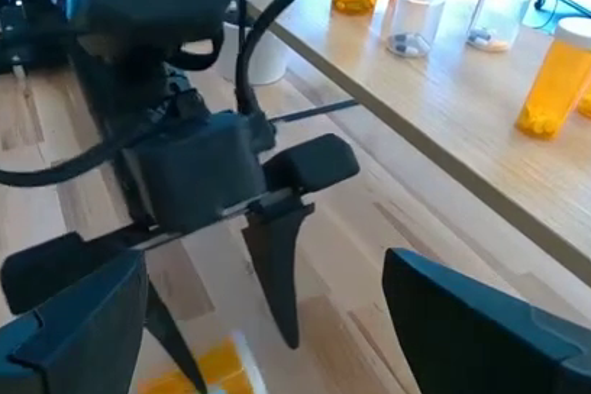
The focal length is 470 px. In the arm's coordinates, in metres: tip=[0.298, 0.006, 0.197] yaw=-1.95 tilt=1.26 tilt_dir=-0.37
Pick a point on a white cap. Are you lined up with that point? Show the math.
White cap: at (587, 34)
Spot straight below the gripper: below the image
Gap right in the image ~ 0.165 m
Gap up in the image ~ 0.152 m
Image right, in the arm's axes = (cos(yaw), sin(yaw)) = (cos(-1.95), sin(-1.95)) = (-0.370, -0.929)
Image up, in the arm's axes = (-sin(yaw), cos(yaw)) = (0.929, -0.370)
Move = gap right * image right + gap up * image up = 0.165 * (-0.370, -0.929) + 0.152 * (0.929, -0.370) = (0.080, -0.210) m
Target = tip + move = (0.298, 0.006) + (0.080, -0.210) = (0.378, -0.204) m
Length of the move = sqrt(0.080**2 + (-0.210)**2) = 0.225 m
Lined up (within 0.02 m)? 0.225 >= 0.02, so no
